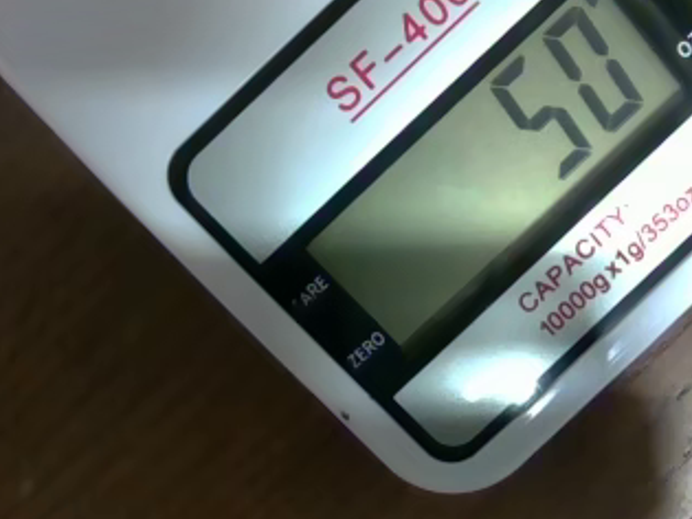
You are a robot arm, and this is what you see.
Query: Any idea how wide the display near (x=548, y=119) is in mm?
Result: 20
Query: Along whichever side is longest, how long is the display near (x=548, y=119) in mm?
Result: 52
